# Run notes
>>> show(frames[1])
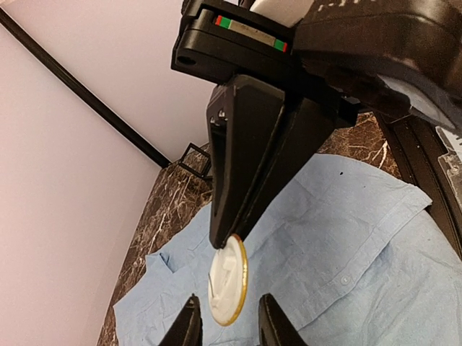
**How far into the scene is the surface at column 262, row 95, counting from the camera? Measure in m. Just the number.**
0.086

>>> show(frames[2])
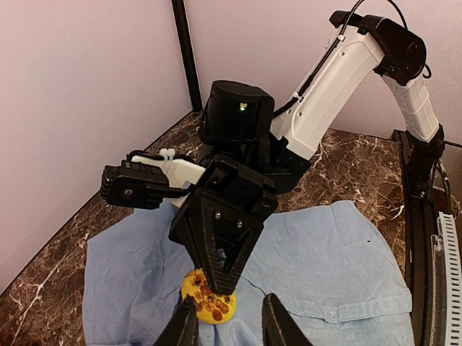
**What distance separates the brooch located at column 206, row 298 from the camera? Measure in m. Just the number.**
0.152

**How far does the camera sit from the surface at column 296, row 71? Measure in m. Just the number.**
0.712

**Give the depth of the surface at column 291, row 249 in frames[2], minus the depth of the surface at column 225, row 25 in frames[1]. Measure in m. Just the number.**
0.318

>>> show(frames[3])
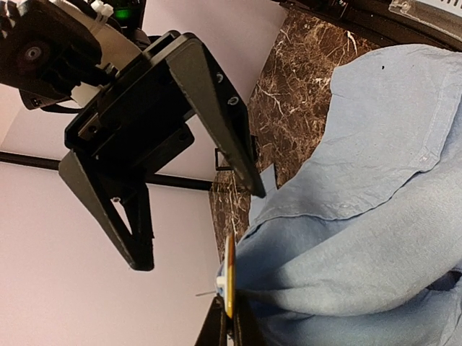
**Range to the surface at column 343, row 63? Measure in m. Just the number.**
0.350

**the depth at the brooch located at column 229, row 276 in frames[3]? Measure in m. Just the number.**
0.081

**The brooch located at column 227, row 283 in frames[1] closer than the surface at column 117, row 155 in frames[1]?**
yes

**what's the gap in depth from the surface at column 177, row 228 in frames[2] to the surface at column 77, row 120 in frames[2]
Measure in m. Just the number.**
0.318

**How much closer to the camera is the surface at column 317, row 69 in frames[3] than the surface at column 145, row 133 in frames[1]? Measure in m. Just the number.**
0.474

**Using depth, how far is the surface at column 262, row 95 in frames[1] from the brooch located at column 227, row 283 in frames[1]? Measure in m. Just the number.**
0.076

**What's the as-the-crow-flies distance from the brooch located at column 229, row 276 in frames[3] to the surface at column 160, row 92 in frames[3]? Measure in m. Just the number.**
0.098

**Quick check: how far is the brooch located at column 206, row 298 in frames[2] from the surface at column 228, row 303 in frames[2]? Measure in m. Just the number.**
0.018

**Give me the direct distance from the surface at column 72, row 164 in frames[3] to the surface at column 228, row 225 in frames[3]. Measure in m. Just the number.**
0.632

